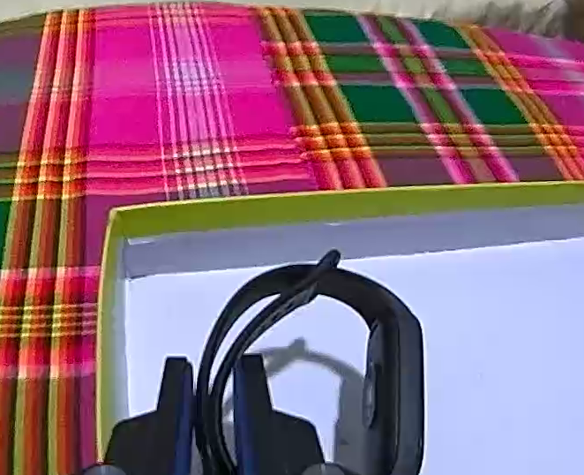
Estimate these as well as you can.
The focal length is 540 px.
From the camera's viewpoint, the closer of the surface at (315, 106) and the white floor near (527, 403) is the white floor near (527, 403).
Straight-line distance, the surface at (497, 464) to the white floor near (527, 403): 2.7 cm.
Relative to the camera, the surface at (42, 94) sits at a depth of 23.6 cm.
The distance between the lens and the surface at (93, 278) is 17.7 cm.
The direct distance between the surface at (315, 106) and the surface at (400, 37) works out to 10.5 cm.
